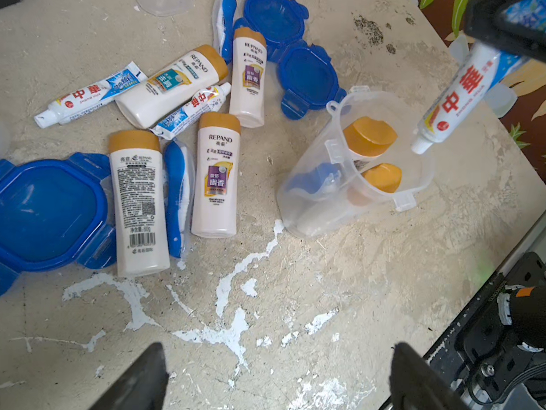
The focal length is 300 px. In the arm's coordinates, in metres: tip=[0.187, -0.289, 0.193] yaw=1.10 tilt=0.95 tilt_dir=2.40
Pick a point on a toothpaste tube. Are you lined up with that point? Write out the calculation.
Toothpaste tube: pixel (460, 99)
Spot straight below the gripper: (205, 349)
Offset right in the picture ≈ 0.097 m
Offset up in the picture ≈ 0.114 m
Picture right, in the arm's axes = (cos(yaw), sin(yaw)) = (cos(1.10), sin(1.10)) = (0.454, 0.891)
Picture up, in the arm's axes = (-sin(yaw), cos(yaw)) = (-0.891, 0.454)
Move = offset right × picture right + offset up × picture up = 0.097 × (0.454, 0.891) + 0.114 × (-0.891, 0.454) = (-0.058, 0.138) m
Target = tip + move = (0.187, -0.289) + (-0.058, 0.138) = (0.129, -0.151) m
Length of the move = √((-0.058)² + 0.138²) = 0.150 m
Lined up (within 0.02 m)? 0.150 ≥ 0.02, so no
